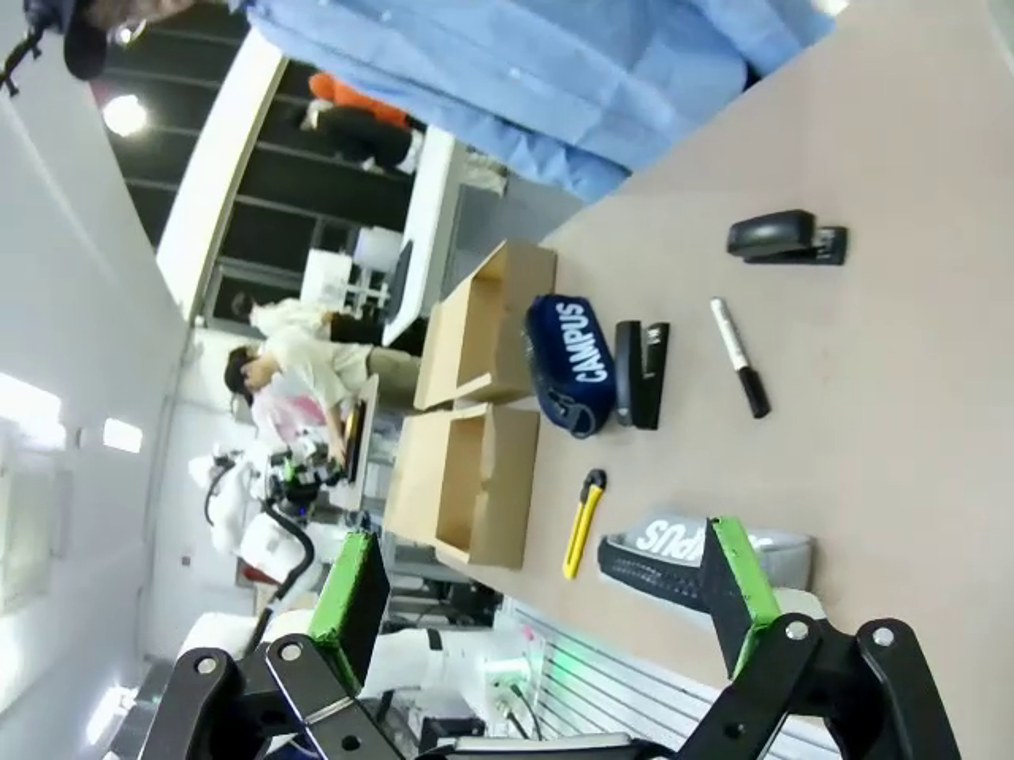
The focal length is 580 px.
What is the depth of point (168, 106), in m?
4.915
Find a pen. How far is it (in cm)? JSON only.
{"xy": [754, 391], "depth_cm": 47.0}
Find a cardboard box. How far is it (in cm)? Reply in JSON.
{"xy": [472, 355], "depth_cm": 104.5}
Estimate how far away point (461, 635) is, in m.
1.038
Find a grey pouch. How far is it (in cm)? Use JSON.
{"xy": [653, 558], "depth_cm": 45.7}
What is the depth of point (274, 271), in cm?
595.7
